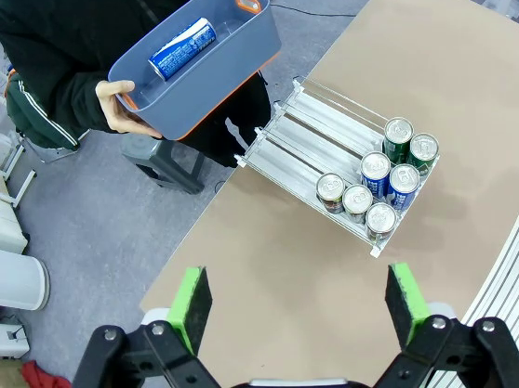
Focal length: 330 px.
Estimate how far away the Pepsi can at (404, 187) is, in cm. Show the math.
Actual span ≈ 4.8 cm
Opposite edges: (389, 186), (417, 189)
Apparent span = √((417 − 389)² + (189 − 186)²) = 28 px
Distance = focal length × actual span / apparent span = 330 × 4.8 / 28 = 56.6 cm
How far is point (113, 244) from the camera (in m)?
1.77
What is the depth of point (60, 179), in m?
2.04
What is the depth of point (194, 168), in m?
1.74
